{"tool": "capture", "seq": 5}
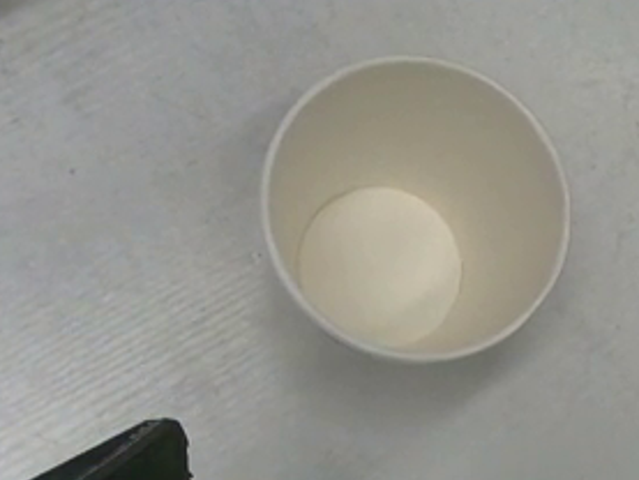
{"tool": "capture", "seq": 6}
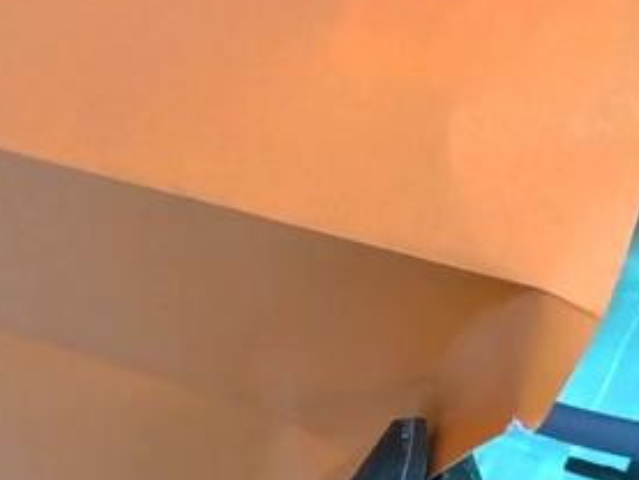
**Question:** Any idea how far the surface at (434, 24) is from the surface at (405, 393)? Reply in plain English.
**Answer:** 6.2 centimetres or so.

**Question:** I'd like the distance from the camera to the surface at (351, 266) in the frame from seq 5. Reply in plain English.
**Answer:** Around 34.2 centimetres.

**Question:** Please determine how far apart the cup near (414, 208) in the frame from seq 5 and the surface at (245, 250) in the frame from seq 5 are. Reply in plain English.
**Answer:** It comes to 6.5 centimetres.

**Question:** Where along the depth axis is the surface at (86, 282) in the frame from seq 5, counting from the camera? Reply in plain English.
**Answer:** It's roughly 33.3 centimetres from the lens.

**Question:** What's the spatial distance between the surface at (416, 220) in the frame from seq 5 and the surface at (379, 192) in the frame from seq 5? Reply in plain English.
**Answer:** Roughly 1.7 centimetres.

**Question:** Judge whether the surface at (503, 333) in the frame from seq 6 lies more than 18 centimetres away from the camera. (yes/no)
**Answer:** No.

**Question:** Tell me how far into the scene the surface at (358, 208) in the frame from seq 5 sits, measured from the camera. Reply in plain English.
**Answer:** It's roughly 34.7 centimetres from the lens.

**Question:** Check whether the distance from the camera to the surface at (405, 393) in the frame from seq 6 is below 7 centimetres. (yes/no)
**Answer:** No.

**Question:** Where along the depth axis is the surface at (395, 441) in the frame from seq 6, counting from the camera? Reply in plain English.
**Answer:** Somewhere near 13.1 centimetres.

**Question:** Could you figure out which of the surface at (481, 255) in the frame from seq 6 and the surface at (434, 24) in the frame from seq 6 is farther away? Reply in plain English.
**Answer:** The surface at (434, 24) in the frame from seq 6, it's more distant.

